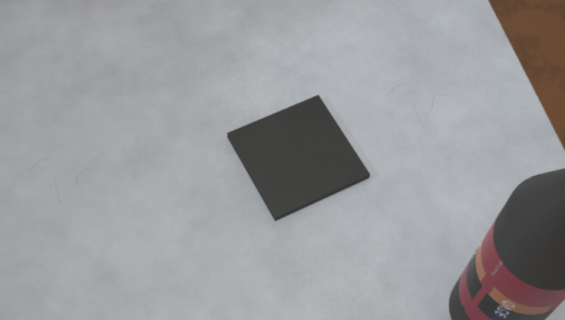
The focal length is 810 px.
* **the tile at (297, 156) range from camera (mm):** 790
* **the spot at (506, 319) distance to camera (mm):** 643
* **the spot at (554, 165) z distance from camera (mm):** 806
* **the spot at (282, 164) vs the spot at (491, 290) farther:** spot at (282, 164)
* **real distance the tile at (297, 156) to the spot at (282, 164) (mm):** 17
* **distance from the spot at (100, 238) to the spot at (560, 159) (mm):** 454
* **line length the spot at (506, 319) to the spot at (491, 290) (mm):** 36
